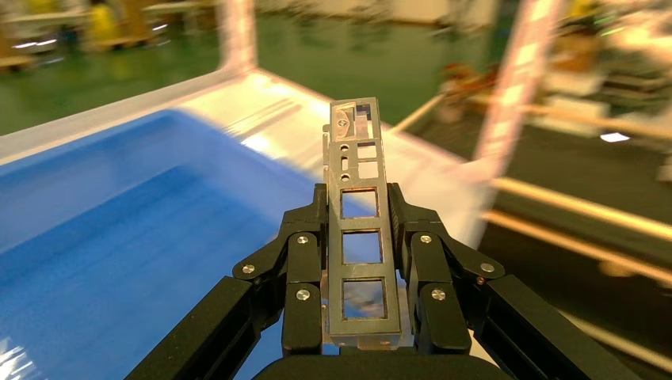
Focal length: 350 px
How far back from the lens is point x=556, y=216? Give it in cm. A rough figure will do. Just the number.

92

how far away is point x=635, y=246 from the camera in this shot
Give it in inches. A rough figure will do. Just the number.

33

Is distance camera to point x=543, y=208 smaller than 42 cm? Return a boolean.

false

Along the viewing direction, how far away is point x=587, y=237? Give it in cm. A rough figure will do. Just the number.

86

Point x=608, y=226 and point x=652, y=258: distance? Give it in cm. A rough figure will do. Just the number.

11

